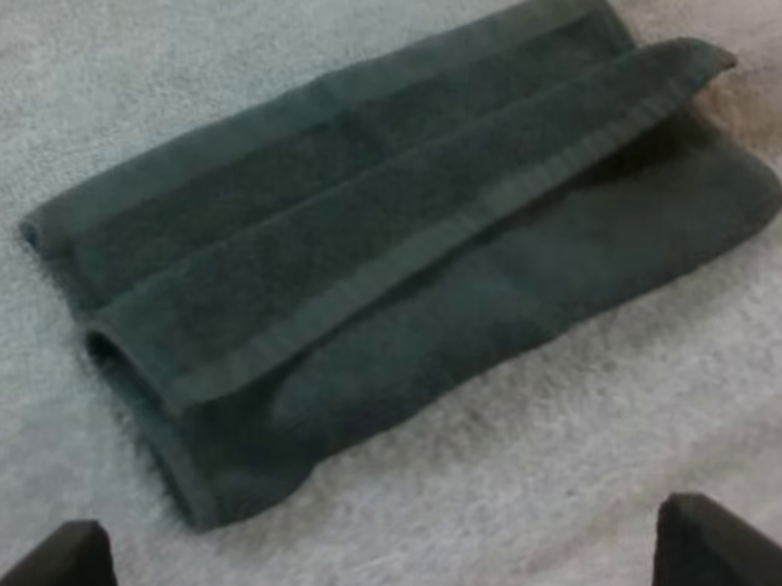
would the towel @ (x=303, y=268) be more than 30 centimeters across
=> No
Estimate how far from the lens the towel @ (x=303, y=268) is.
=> Estimated at 33.4 centimeters.
